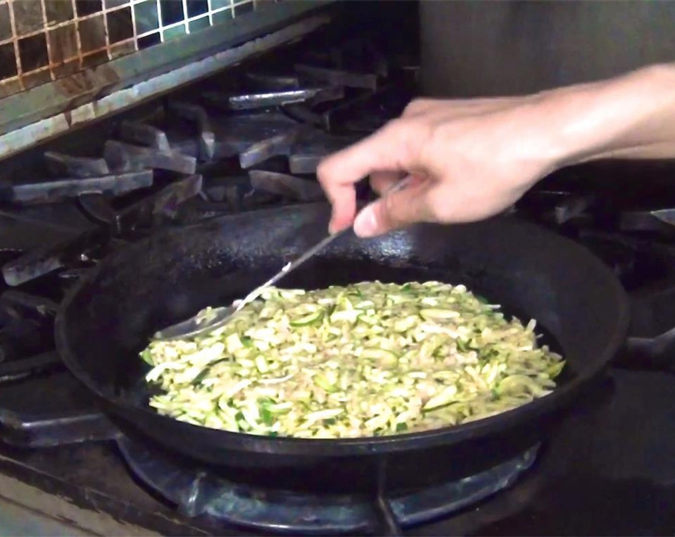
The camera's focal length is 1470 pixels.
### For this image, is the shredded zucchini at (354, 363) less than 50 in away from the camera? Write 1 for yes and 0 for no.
1

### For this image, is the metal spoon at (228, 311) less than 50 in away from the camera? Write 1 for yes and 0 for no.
1

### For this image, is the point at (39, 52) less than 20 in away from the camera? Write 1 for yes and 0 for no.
0

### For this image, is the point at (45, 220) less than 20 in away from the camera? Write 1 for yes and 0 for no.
0

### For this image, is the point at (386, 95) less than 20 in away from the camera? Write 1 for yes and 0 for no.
0

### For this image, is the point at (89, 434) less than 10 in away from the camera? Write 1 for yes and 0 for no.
0

